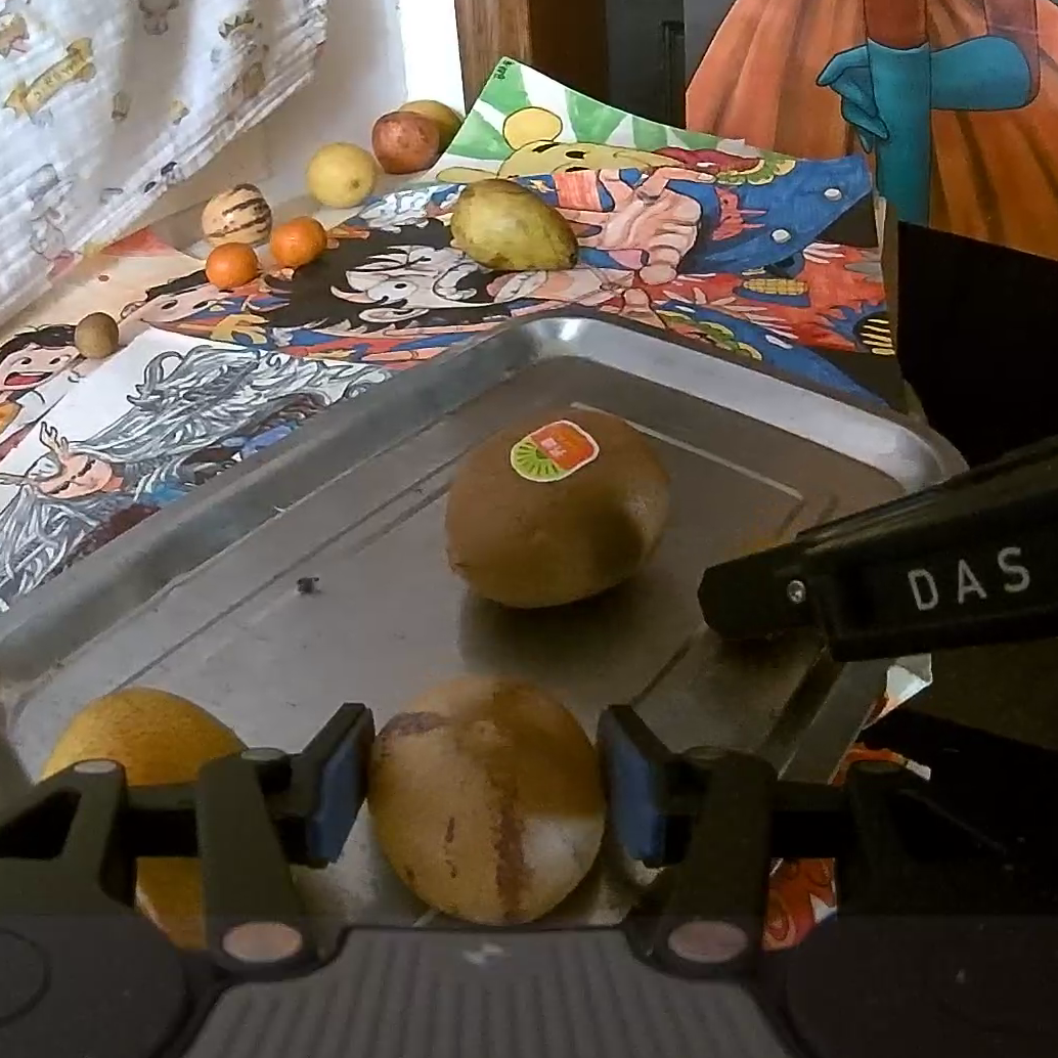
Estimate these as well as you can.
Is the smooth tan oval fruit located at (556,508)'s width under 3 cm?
no
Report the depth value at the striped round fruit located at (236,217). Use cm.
48.5
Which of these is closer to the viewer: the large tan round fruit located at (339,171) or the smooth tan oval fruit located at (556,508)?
smooth tan oval fruit
